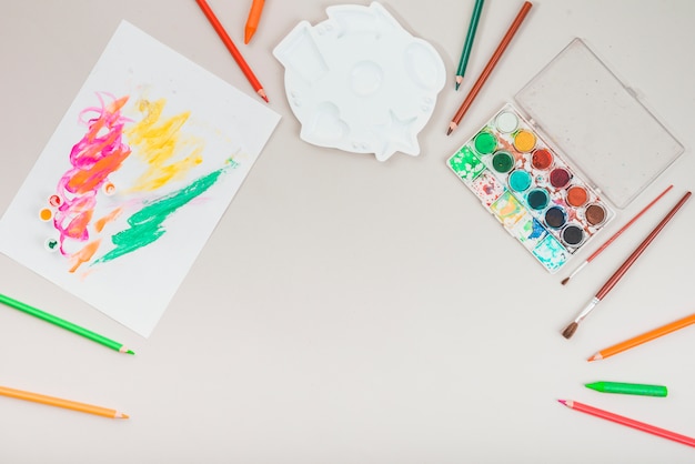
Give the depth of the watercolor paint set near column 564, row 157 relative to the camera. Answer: 107.4 centimetres
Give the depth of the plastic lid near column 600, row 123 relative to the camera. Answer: 106.9 centimetres
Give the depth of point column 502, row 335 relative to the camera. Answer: 108.2 centimetres
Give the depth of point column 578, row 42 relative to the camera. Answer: 107.1 centimetres
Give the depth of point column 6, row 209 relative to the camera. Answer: 106.1 centimetres
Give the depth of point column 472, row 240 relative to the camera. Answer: 107.9 centimetres
